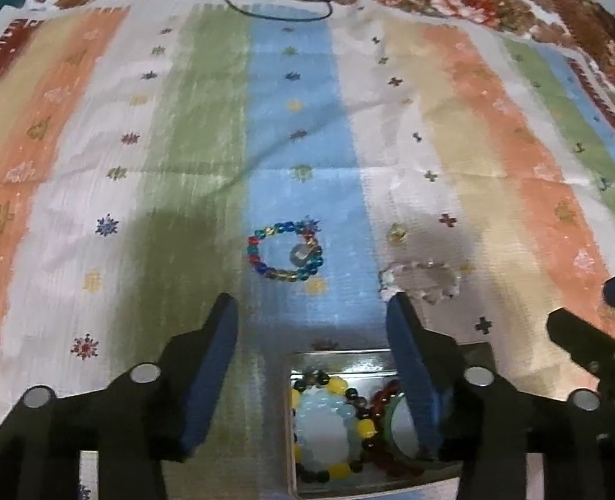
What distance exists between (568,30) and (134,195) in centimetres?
106.6

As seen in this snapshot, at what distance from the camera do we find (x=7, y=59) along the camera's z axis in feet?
1.381

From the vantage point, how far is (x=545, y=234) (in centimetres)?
37.9

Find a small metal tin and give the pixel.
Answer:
(335, 487)

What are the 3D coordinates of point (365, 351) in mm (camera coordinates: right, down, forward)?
(35, 63, 228)

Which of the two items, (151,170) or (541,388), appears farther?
(151,170)

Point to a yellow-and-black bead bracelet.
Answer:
[344,393]

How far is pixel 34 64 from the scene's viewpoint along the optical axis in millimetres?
417

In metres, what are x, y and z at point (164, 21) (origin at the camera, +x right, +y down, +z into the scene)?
(-0.231, -0.355, 0.495)

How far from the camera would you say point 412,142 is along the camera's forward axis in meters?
0.413

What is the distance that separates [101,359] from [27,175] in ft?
0.744

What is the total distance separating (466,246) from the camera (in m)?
0.352

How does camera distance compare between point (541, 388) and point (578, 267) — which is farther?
point (578, 267)

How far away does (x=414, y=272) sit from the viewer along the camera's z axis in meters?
0.332

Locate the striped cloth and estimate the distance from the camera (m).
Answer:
(57, 173), 0.331 m

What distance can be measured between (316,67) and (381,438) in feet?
1.461

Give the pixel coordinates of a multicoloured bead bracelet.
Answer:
[285,251]

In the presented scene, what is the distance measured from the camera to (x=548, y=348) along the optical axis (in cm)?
30.3

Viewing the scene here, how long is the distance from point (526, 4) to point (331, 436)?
3.326 feet

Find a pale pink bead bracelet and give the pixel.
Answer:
(418, 282)

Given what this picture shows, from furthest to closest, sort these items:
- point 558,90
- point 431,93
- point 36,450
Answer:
point 558,90 > point 431,93 > point 36,450

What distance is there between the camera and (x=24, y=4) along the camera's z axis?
19.29 inches
